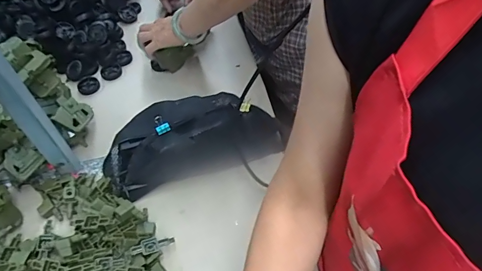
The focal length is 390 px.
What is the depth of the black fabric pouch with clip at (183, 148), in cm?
65.8
